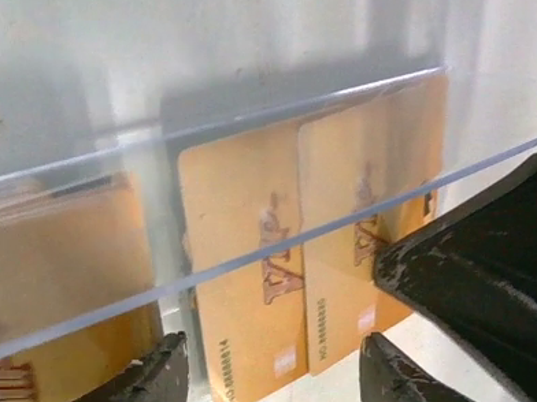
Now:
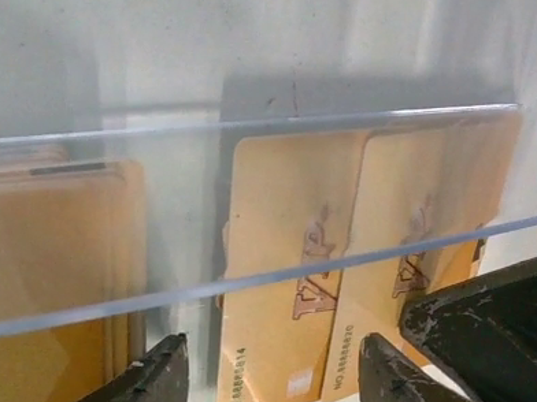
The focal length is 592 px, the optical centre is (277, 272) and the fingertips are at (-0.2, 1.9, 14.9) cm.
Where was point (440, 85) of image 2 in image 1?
[373, 60]
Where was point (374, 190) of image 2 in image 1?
[317, 171]
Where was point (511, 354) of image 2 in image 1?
[474, 282]
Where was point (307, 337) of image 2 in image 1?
[283, 317]
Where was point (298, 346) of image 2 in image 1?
[277, 327]
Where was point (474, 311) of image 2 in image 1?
[438, 249]
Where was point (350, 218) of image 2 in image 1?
[298, 200]
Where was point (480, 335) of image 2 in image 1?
[445, 271]
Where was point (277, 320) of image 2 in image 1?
[251, 308]
